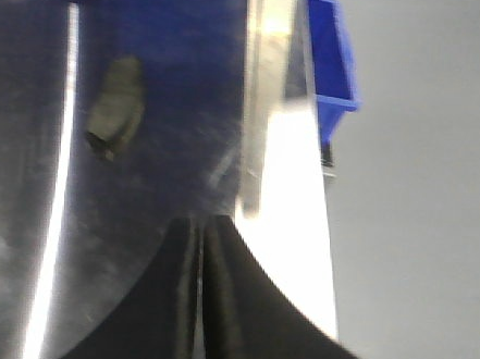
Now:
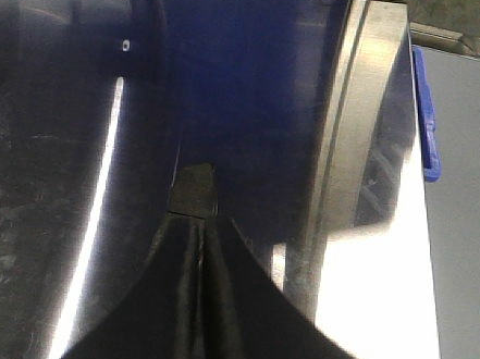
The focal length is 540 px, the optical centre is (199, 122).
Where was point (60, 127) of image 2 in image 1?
[9, 42]
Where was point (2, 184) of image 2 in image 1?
out of view
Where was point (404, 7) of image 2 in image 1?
out of view
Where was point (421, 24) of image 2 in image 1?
out of view
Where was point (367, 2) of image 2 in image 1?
out of view
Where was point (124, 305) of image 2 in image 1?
on the gripper
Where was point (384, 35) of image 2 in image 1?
out of view
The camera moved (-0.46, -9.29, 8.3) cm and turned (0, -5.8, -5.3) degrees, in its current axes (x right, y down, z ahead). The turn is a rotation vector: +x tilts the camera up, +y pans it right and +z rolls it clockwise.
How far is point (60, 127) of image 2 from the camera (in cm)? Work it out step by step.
Match in image 1: (9, 42)
Lens distortion: small
With the camera's turn undone = (9, 42) rotated by (0, 5.8, 5.3) degrees = (76, 30)
Shift in y = 30 − 127 = -97 px
Pixels from centre = 30 − 122 = -92 px
Depth = (focal length × move down − pixels from centre × move ahead) / shift = (540 × (-9.29) − (-92) × 8.3) / (-97) = (-5016.6 − (-763.6)) / (-97) = -4253 / (-97) = 43.8 cm
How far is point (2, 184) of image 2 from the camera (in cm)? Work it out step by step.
Match in image 1: out of view, so can't triangulate
Depth ≈ 40.2 cm
